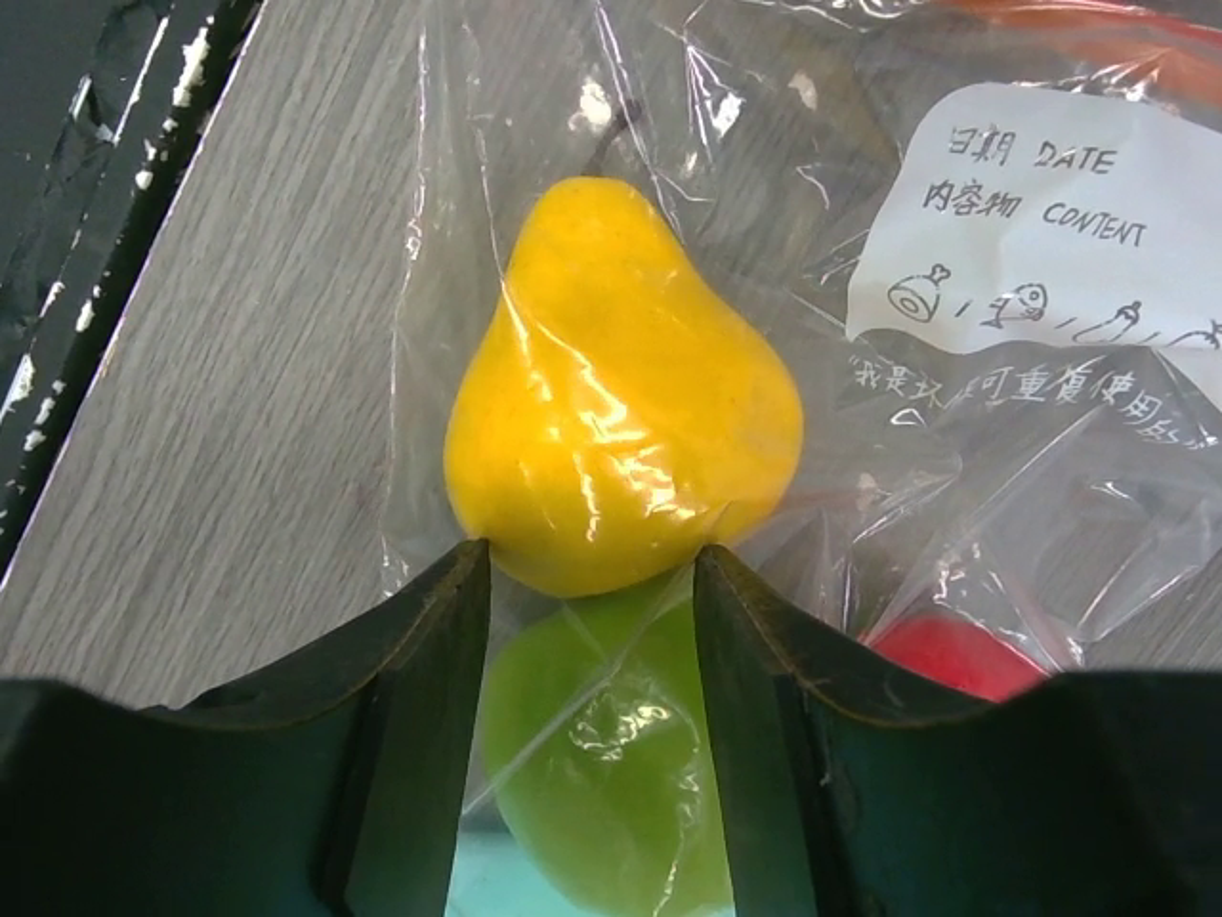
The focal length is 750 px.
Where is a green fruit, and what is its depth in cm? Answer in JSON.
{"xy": [592, 746], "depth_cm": 14.9}
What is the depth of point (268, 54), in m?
0.17
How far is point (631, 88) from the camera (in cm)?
17.7
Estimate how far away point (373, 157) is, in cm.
17.5
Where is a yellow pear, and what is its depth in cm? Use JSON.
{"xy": [621, 383], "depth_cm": 13.3}
